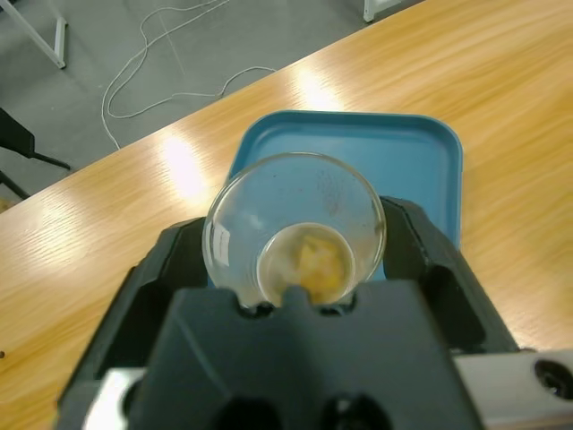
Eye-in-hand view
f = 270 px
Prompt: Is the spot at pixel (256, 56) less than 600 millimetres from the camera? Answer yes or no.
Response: No

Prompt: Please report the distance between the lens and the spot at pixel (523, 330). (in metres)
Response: Approximately 0.149 metres.

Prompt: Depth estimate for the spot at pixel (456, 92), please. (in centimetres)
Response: Close to 22.2 centimetres.

